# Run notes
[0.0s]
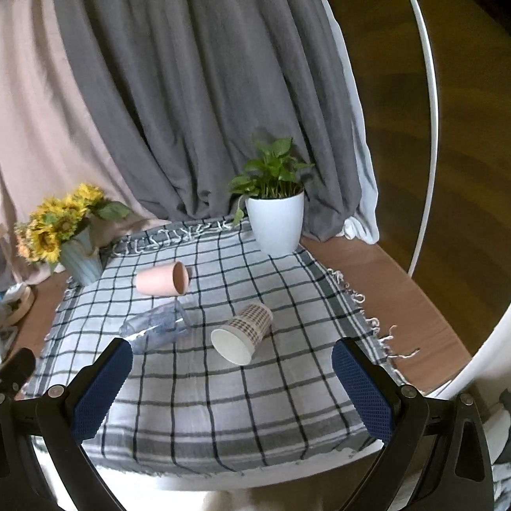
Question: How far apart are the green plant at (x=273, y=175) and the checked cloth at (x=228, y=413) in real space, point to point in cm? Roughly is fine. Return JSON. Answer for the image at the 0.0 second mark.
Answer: {"answer_cm": 43}

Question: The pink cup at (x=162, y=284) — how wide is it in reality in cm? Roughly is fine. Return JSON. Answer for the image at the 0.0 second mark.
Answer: {"answer_cm": 7}

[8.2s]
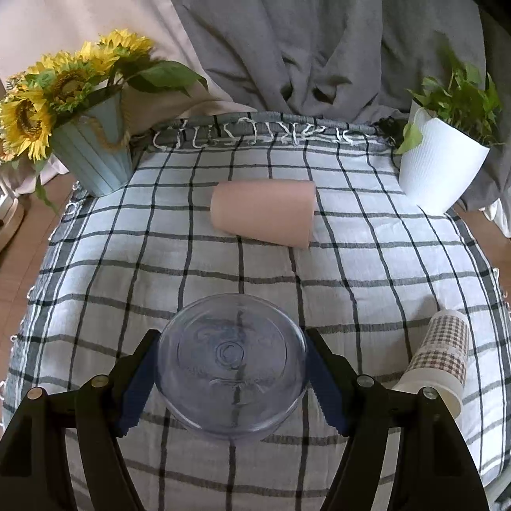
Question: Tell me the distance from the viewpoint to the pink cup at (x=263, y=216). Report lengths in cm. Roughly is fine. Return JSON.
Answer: {"answer_cm": 23}

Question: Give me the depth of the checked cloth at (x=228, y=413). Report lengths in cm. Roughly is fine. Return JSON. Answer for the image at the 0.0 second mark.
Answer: {"answer_cm": 30}

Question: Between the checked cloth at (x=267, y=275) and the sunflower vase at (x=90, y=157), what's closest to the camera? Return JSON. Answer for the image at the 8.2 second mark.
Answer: {"answer": "checked cloth"}

